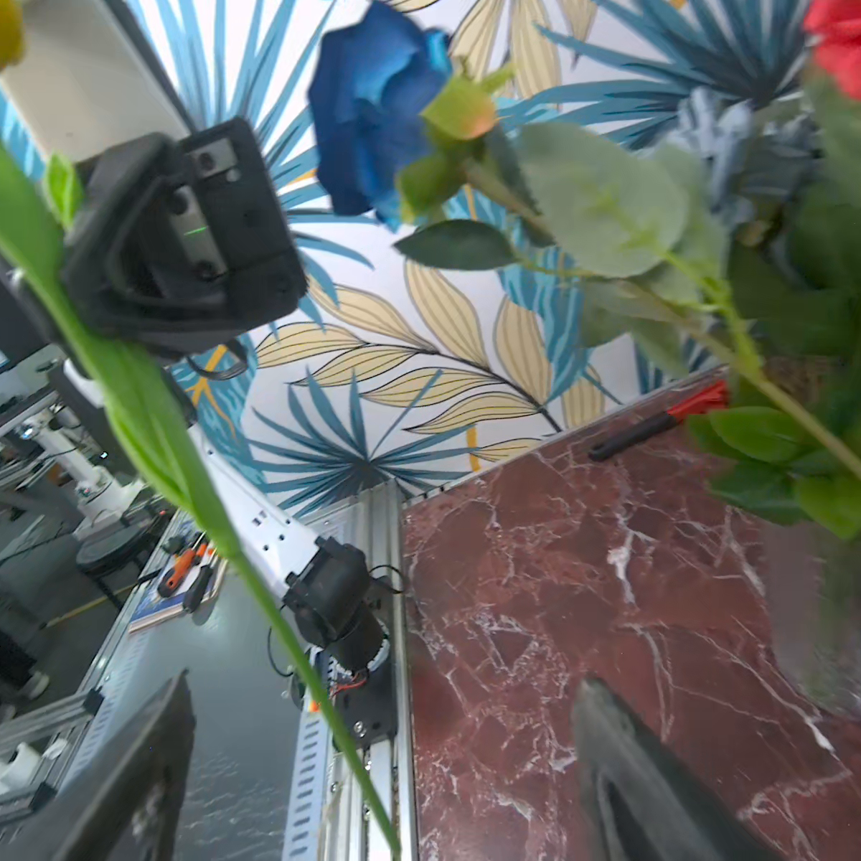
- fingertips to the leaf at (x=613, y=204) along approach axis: 101 mm
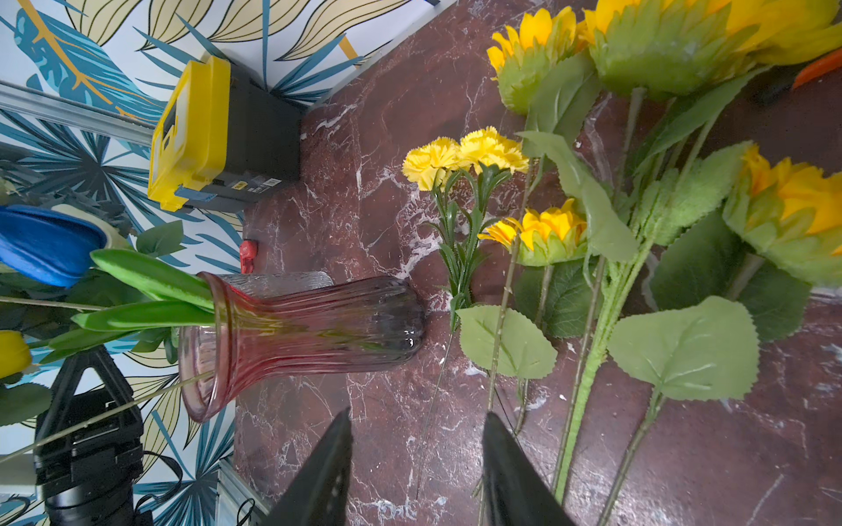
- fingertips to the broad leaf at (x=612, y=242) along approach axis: 109 mm
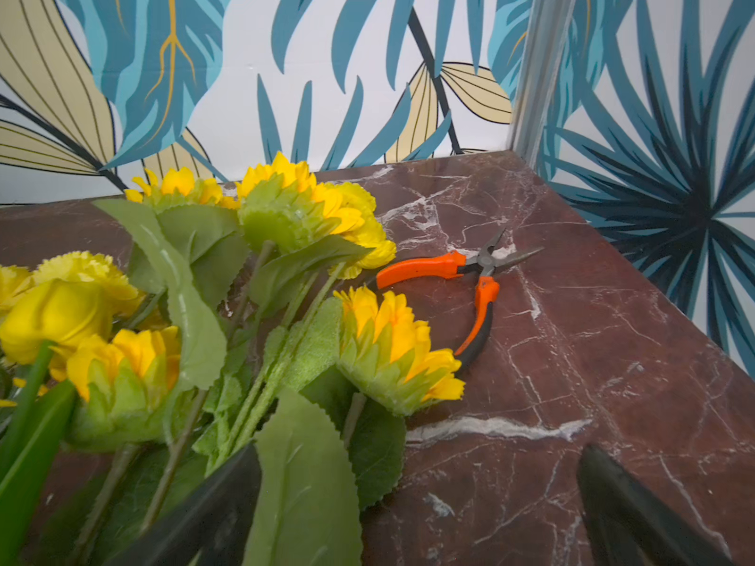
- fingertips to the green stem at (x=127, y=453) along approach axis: 39 mm
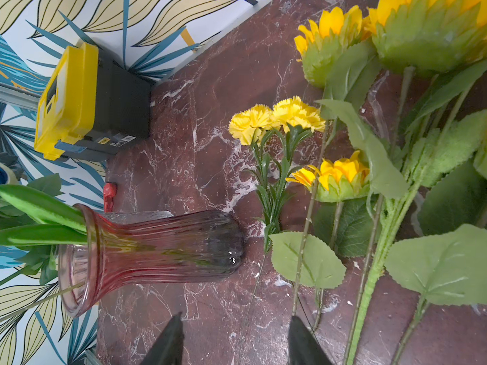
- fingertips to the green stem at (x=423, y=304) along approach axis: 90 mm
